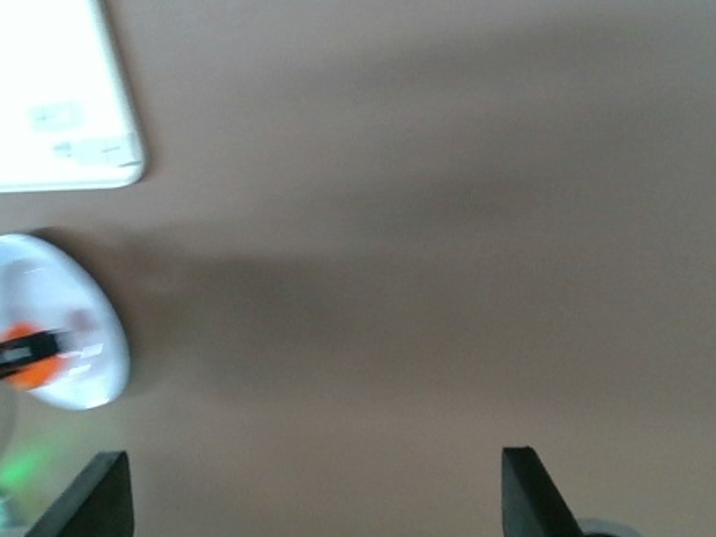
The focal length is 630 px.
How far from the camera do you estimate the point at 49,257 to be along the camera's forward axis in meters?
0.657

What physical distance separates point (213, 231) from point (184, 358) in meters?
0.170

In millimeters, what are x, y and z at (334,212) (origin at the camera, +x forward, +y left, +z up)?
(515, 19, 46)

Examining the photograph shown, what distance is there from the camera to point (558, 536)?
11.6 cm

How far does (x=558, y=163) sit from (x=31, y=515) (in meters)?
0.982

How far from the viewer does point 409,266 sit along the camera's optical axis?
1.663ft

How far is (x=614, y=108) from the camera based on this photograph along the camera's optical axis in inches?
15.38

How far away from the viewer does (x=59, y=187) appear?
25.37 inches

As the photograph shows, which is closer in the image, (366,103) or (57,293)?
(366,103)

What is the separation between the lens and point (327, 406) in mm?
614

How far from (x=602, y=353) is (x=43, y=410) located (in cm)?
72.9

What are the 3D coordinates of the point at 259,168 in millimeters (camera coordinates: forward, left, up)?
(529, 83, 85)

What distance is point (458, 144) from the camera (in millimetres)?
445

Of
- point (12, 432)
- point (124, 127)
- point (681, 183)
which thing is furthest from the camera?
point (12, 432)

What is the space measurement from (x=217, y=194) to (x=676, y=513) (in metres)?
0.458

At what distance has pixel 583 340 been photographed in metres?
0.470

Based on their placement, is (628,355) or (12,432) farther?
(12,432)

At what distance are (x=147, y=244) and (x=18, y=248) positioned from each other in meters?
0.157

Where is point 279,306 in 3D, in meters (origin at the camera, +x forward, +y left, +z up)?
(0.586, 0.073, -0.035)

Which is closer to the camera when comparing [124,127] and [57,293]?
[124,127]

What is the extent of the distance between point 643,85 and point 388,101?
171 millimetres

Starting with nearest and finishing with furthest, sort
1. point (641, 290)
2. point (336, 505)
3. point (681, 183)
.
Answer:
point (681, 183) → point (641, 290) → point (336, 505)

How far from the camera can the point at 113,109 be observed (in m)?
0.563
